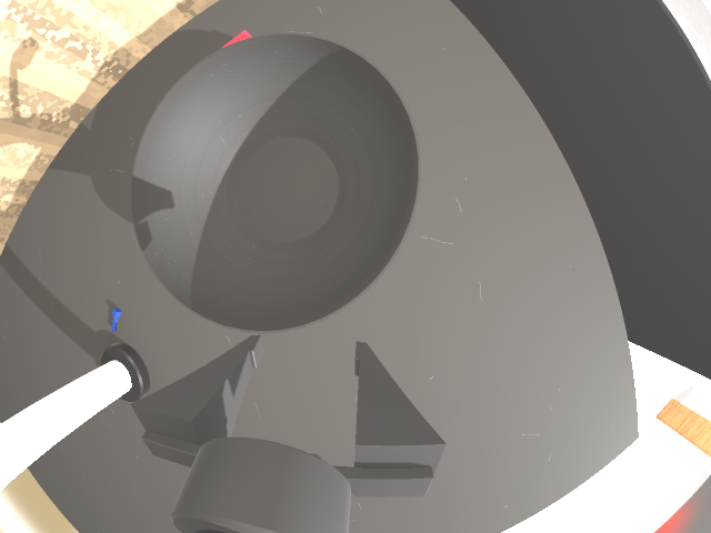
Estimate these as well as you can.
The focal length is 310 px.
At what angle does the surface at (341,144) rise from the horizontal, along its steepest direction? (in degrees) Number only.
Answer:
38
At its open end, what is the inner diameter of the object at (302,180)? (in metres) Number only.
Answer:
0.248
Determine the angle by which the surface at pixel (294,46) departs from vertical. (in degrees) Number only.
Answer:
10
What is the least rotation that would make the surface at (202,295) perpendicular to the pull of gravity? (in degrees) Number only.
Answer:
73
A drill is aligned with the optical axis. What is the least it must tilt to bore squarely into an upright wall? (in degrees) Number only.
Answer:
84
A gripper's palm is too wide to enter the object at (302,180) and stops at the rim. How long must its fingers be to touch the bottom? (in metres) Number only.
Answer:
0.097
